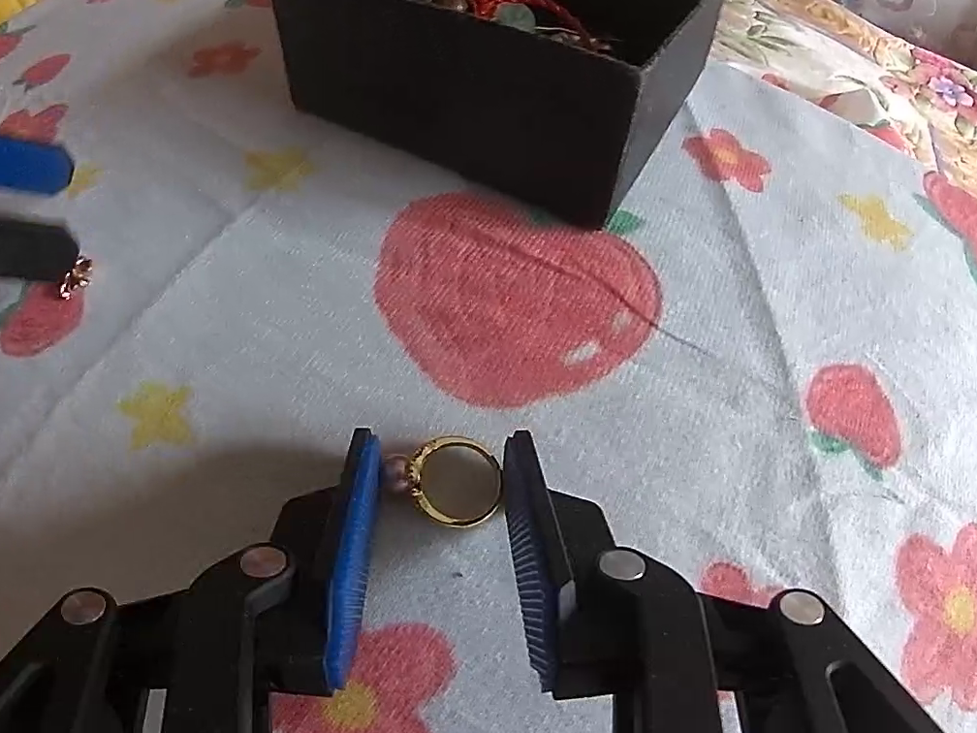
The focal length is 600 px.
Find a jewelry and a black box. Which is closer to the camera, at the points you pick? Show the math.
Jewelry: at (404, 469), depth ~ 12.5 cm
Black box: at (554, 123), depth ~ 15.3 cm
Depths: 12.5 < 15.3
Closer: jewelry
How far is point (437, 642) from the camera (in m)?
0.106
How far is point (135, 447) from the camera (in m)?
0.130
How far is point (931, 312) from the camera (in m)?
0.155
